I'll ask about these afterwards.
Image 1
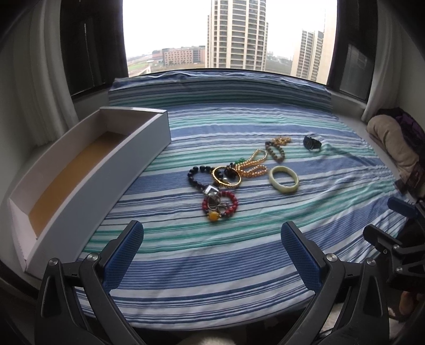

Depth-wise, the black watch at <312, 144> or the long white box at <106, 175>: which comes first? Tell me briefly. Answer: The long white box.
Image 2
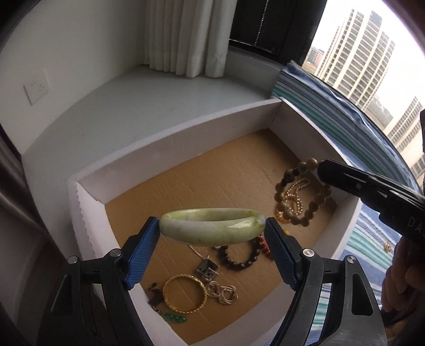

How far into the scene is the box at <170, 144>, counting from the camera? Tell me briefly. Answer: About 26.1cm.
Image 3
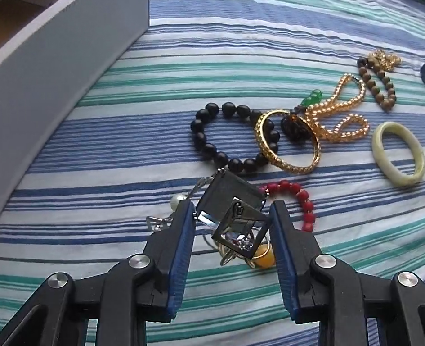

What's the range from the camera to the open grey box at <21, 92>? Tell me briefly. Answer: I'd estimate 16.2cm.
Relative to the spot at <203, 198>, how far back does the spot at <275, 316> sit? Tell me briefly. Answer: Around 6.1cm, I think.
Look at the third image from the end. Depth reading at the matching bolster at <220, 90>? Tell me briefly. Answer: It's roughly 66.7cm from the lens.
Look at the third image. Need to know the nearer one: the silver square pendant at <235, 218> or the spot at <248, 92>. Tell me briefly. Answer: The silver square pendant at <235, 218> is nearer the lens.
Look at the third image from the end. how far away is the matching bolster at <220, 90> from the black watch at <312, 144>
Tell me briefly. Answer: The distance is about 45.5cm.
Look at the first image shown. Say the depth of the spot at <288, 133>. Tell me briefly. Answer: Depth: 52.5cm.
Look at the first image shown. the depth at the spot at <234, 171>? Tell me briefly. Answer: I'd estimate 37.9cm.
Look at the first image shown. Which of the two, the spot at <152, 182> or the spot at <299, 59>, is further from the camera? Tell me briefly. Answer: Farther: the spot at <299, 59>
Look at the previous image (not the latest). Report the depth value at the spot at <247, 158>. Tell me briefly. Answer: Somewhere near 36.2cm.
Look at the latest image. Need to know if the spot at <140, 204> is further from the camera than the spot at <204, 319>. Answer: yes
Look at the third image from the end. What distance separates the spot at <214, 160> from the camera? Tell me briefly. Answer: Approximately 41.4cm.
